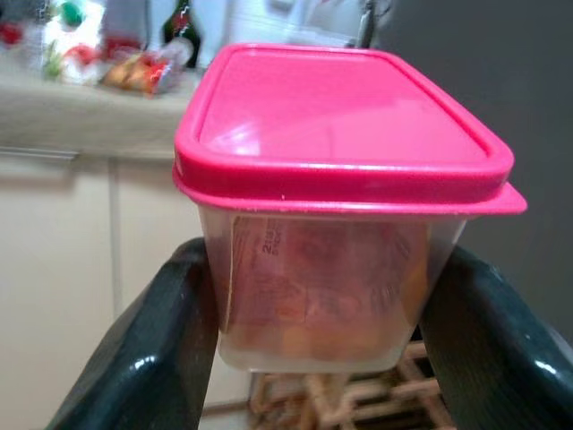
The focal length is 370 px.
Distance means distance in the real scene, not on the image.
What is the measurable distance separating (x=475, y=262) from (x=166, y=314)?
0.06 metres

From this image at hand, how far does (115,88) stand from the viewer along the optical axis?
0.51 m

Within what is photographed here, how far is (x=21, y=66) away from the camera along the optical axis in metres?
0.54

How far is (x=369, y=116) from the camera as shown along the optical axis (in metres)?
0.08

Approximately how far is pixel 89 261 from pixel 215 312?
608 mm

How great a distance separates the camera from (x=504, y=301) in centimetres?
6.5

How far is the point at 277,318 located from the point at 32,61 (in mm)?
629

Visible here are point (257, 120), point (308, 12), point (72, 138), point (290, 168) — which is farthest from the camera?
point (308, 12)

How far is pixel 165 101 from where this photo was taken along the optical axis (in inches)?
20.29

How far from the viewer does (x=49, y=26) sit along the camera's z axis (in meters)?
0.49

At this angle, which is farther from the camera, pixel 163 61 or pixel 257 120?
pixel 163 61

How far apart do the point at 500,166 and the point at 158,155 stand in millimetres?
533

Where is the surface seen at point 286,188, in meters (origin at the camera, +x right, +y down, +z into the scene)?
(0.000, -0.005, 0.060)

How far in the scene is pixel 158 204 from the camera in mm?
594

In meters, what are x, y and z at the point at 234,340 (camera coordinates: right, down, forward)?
(-0.014, 0.033, 0.096)

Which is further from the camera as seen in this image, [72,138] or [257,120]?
[72,138]

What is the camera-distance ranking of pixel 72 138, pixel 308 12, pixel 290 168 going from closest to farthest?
pixel 290 168, pixel 72 138, pixel 308 12

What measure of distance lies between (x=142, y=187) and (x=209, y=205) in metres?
0.56

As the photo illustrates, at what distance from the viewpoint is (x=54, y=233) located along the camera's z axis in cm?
56.8

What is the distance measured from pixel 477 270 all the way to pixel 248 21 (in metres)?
0.85

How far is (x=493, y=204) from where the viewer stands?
0.06 meters

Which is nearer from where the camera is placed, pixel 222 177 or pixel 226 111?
pixel 222 177

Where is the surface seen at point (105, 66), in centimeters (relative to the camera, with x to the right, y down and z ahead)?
(-26.2, -21.4, 51.9)
